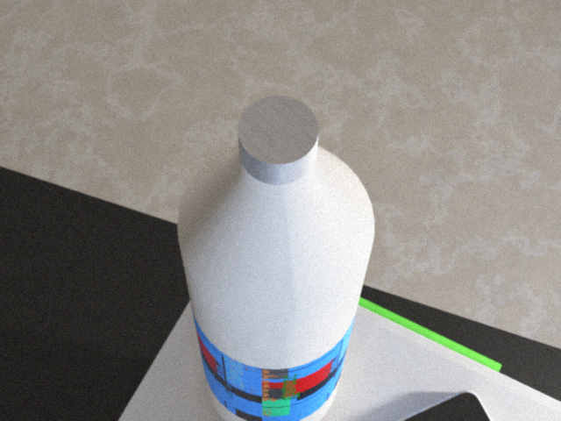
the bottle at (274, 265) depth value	38 cm
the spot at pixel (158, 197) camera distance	182 cm
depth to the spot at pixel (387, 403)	61 cm
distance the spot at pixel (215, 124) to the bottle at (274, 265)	154 cm
